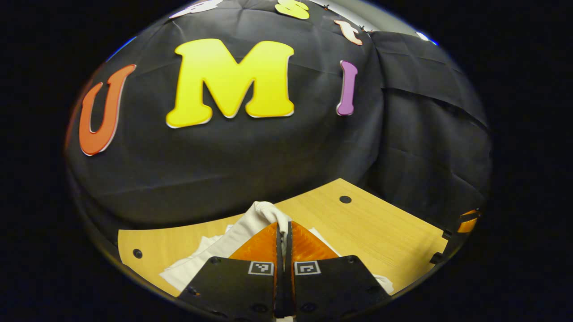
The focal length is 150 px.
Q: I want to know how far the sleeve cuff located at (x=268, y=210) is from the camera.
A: About 14.8cm
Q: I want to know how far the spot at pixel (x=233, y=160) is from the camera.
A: About 38.3cm
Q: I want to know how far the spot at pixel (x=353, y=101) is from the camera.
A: About 52.6cm
